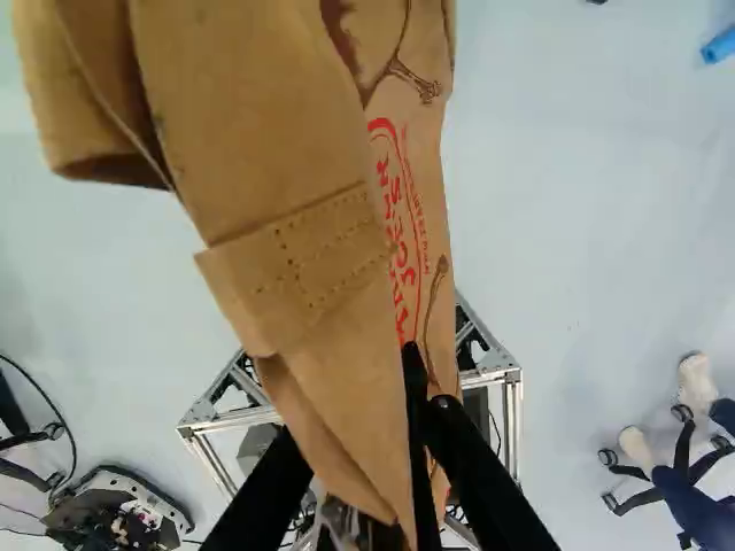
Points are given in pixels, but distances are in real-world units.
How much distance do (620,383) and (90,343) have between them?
7.046 feet

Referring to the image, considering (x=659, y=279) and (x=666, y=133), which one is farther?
(x=659, y=279)

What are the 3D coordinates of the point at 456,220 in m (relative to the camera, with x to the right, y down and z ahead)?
(0.251, -0.215, 0.887)

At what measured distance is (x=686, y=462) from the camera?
46.83 inches

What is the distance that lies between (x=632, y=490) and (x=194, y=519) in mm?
2323

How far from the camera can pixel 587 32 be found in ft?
2.316

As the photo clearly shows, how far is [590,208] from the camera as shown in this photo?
882 mm

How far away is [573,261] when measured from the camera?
947 mm

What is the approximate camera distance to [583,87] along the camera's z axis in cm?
75.6

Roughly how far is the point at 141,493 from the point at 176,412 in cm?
49.3

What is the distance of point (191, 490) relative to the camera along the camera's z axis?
1.325 m

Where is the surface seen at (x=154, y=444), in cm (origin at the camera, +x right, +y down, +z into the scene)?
(-101.1, 70.8, 120.7)

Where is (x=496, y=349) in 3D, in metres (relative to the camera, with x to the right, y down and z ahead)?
(0.198, 0.105, 0.462)

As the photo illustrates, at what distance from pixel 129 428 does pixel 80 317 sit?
1.793ft

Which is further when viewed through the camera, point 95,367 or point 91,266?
point 95,367

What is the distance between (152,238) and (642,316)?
1.778 meters

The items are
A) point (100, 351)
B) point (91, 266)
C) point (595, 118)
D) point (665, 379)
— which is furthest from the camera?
point (665, 379)

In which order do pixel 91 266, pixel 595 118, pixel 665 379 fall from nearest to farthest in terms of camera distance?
pixel 595 118, pixel 91 266, pixel 665 379

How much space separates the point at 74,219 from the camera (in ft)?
2.787

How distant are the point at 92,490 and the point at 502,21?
228.6 cm

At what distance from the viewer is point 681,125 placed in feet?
2.606

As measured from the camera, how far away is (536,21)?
2.282 feet
